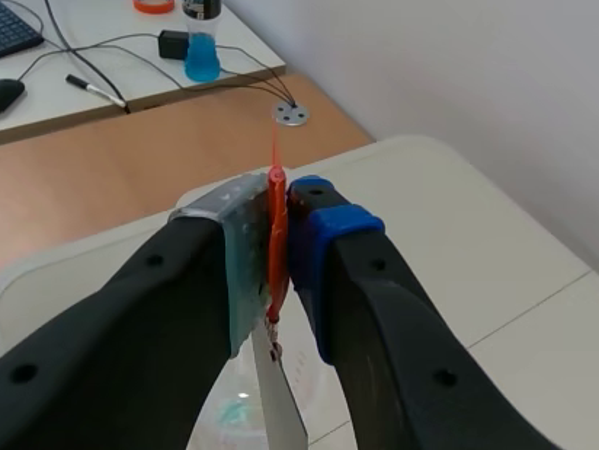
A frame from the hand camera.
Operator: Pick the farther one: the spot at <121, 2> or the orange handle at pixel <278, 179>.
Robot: The spot at <121, 2>
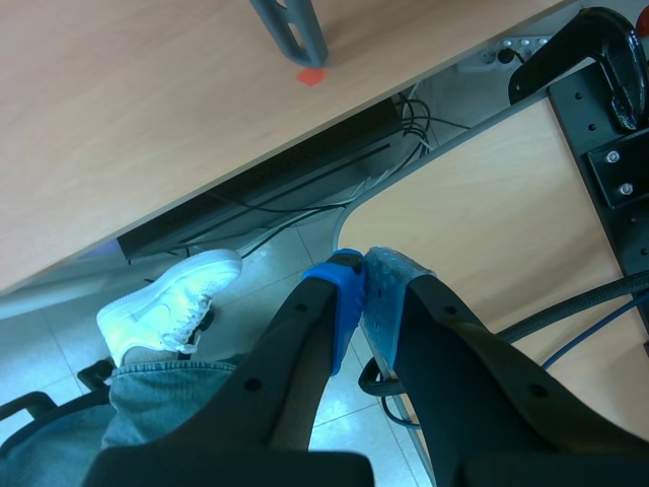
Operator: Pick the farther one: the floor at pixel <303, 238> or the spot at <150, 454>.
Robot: The floor at pixel <303, 238>
